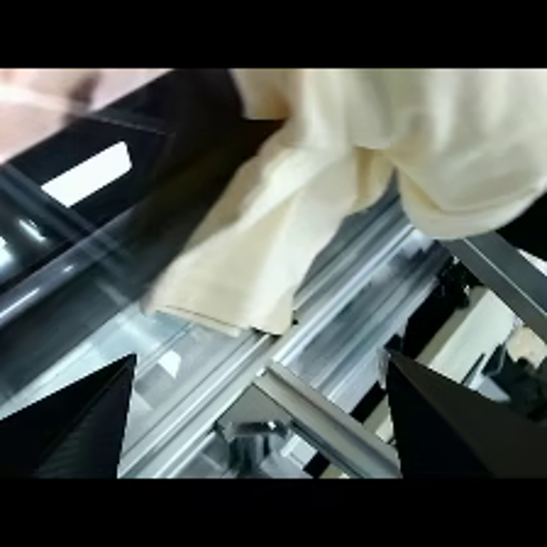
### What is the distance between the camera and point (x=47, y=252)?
approx. 8.3 inches

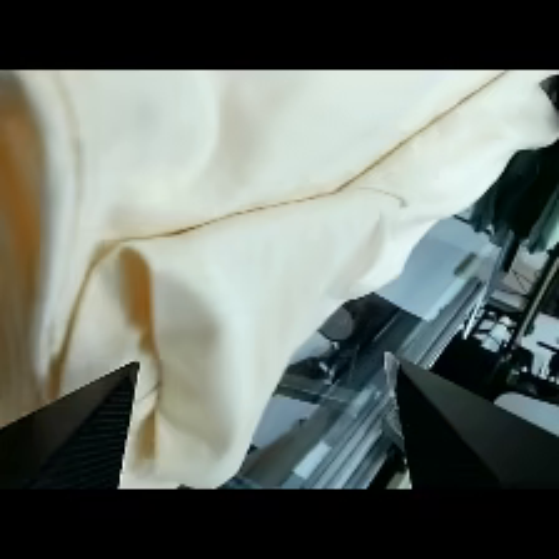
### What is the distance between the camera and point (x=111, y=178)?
approx. 7.0 inches

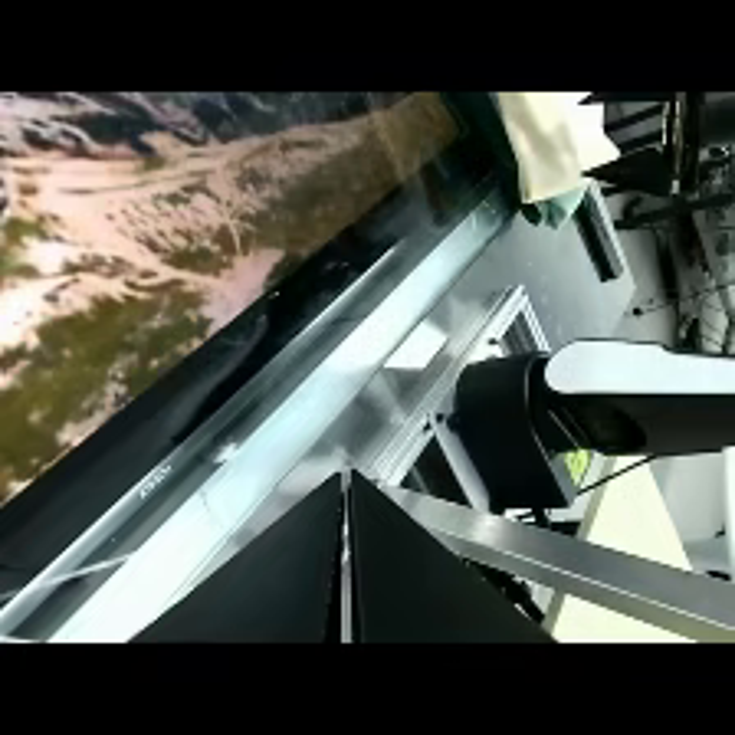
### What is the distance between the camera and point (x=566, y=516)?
approx. 32.3 inches

